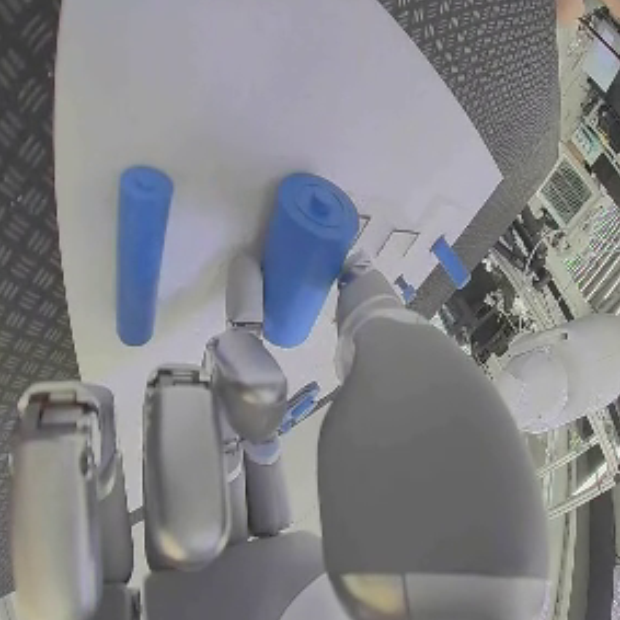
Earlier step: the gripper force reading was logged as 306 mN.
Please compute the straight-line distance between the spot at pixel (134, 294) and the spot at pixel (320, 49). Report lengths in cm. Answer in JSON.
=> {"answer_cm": 8.8}
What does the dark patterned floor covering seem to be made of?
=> Textured rubber or metal
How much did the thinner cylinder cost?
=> Can't tell from the photo
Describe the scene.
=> A grey robotic hand is reaching over a white surface, with its thumb and a finger around a thick blue cylinder. A thinner blue cylinder lies to the left, and a few smaller blue pieces are nearby. Dark textured material surrounds the surface, and a cluttered room is visible on the right.
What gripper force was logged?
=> 306 mN
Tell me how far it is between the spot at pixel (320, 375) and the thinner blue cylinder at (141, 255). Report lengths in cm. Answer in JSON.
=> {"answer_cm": 30.6}
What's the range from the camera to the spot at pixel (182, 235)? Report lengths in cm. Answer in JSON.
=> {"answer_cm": 10.1}
